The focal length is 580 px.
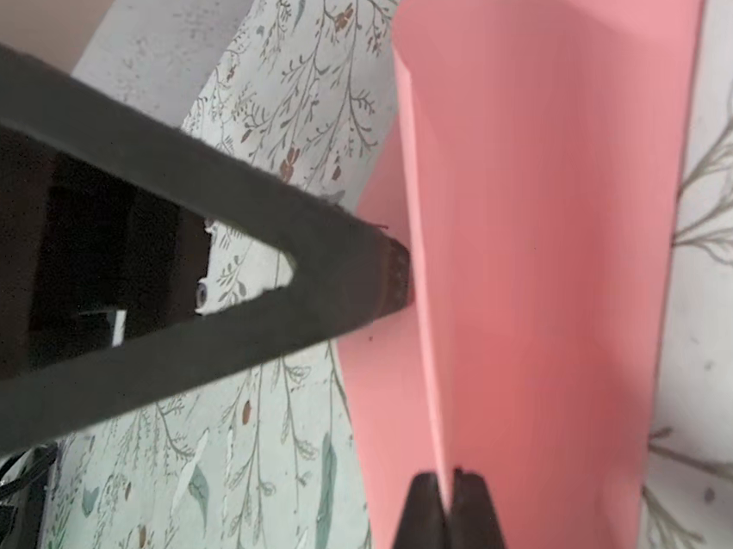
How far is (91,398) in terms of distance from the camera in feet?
0.319

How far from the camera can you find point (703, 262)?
0.097 m

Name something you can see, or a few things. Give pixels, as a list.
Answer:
- pink paper [540, 211]

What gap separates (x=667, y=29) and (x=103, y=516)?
307 mm

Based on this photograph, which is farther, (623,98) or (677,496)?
(623,98)

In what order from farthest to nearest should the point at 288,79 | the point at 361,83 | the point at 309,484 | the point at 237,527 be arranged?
the point at 288,79 → the point at 361,83 → the point at 237,527 → the point at 309,484

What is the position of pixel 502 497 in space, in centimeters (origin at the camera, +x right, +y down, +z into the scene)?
(2.4, 3.6, 10.5)

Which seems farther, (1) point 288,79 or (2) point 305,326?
(1) point 288,79

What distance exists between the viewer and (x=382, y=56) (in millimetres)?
230

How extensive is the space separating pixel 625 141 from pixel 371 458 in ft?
0.315

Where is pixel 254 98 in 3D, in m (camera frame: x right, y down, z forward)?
(-0.066, -0.101, 0.351)

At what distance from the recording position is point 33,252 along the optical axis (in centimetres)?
10.6

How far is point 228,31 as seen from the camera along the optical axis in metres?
0.518

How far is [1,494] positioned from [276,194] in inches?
13.56

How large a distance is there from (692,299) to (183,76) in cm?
51.7

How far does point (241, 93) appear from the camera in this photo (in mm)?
376

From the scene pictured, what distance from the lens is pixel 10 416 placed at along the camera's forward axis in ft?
0.312

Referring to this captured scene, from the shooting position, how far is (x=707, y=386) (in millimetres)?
92
